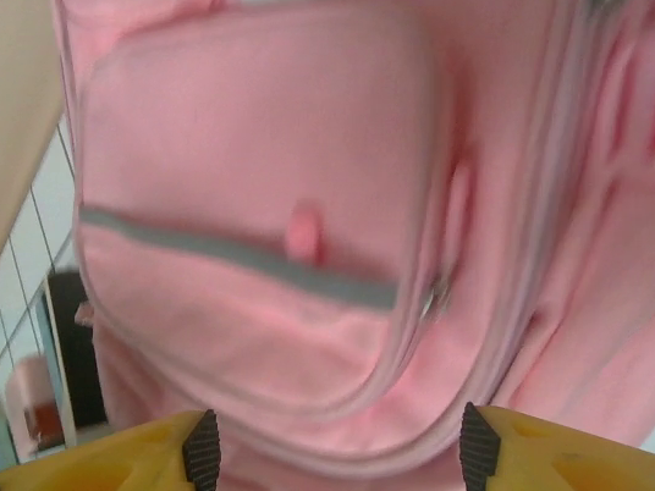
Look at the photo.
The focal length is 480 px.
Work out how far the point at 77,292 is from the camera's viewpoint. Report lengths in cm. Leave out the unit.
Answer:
41.1
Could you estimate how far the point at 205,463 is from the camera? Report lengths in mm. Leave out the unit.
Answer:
85
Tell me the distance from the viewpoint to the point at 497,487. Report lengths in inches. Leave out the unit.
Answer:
2.9
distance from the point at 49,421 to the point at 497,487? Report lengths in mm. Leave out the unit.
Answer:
444
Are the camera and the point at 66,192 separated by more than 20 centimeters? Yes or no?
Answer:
yes
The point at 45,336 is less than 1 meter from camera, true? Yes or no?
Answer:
yes
